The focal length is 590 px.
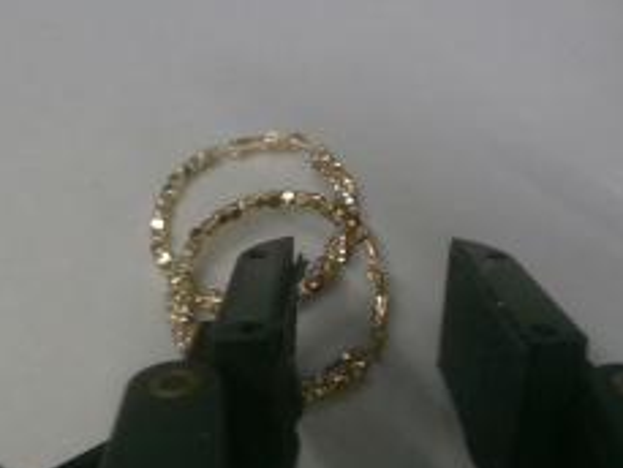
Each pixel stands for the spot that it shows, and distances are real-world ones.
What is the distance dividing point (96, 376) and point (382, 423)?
0.056 metres

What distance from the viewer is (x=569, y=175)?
4.97 inches

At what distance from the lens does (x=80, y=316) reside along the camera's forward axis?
121 millimetres

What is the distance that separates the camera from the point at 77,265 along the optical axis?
127 mm

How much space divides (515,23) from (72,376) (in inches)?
5.17

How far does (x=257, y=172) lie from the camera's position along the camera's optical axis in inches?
5.29

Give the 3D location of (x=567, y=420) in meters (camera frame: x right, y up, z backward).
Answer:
(0.030, -0.022, -0.069)

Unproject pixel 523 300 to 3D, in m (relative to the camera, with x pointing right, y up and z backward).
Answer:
(0.027, -0.009, -0.076)

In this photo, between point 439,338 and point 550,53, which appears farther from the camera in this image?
point 550,53

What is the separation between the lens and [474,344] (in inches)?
3.18

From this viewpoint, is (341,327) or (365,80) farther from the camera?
(365,80)

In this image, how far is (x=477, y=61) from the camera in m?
0.144

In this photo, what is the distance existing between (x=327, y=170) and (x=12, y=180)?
2.94 inches

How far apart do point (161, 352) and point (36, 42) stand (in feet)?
0.327

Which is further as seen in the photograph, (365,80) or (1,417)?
(365,80)

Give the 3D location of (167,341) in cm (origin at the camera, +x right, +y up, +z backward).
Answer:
(-2.9, -2.1, -11.7)

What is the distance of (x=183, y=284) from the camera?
0.122 meters

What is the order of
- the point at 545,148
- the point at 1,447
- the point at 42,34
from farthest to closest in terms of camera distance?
the point at 42,34 → the point at 545,148 → the point at 1,447

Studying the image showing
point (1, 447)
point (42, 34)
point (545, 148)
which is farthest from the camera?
point (42, 34)

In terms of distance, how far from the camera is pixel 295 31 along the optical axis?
15.5cm

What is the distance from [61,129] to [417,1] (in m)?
0.096

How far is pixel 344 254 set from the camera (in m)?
0.122
